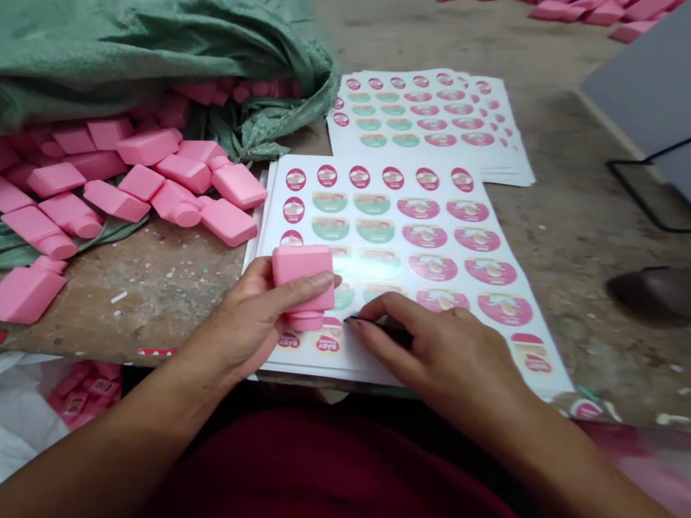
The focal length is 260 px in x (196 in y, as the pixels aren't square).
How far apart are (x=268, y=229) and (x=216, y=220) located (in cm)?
5.9

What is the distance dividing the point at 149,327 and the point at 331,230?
23.5 centimetres

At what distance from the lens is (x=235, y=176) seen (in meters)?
0.27

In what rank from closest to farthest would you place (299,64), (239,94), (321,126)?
(299,64), (239,94), (321,126)

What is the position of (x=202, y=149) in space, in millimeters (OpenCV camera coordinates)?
(-167, -180, 275)

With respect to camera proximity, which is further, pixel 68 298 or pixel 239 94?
pixel 239 94

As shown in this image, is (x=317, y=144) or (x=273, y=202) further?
(x=317, y=144)

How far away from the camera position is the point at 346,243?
0.29 meters

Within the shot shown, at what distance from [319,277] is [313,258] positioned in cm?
2.0

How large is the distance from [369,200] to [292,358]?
240 mm

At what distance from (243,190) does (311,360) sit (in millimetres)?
237

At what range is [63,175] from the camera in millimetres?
195

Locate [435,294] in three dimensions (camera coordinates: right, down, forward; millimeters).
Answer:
(76, 44, 292)

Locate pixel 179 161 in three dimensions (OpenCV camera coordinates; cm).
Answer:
(-19.1, -15.8, 26.1)

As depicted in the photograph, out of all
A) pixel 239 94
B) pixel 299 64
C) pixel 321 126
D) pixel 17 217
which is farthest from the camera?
pixel 321 126

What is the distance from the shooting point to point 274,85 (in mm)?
347

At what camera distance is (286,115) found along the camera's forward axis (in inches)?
12.39

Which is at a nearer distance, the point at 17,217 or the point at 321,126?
the point at 17,217

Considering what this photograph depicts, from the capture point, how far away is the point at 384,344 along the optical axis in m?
0.21

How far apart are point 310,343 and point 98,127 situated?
0.37m

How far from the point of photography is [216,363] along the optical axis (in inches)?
5.72

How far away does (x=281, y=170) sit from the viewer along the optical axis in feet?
1.05

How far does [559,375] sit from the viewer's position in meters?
0.29
